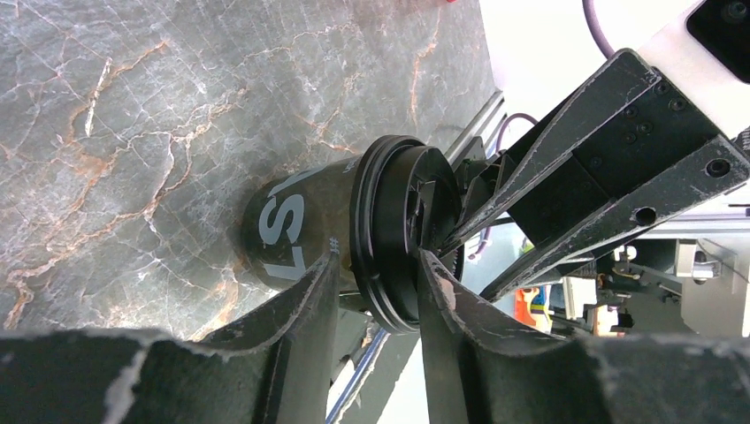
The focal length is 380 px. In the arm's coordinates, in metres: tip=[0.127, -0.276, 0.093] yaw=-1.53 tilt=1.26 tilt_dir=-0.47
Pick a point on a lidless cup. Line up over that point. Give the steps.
Lidless cup: at (348, 207)
Where the gripper would land: (376, 260)
Offset right in the picture ≈ -0.003 m
Offset up in the picture ≈ 0.022 m
Picture right, in the arm's axes = (cos(yaw), sin(yaw)) = (cos(-1.53), sin(-1.53)) = (0.041, -0.999)
Picture up, in the arm's axes = (-sin(yaw), cos(yaw)) = (0.999, 0.041)
Move = offset right * picture right + offset up * picture up = -0.003 * (0.041, -0.999) + 0.022 * (0.999, 0.041) = (0.022, 0.004) m
Target = tip + move = (0.127, -0.276) + (0.022, 0.004) = (0.149, -0.272) m
Distance to move = sqrt(0.022^2 + 0.004^2) = 0.022 m
Lined up before moving (within 0.02 m)? 0.022 >= 0.02, so no
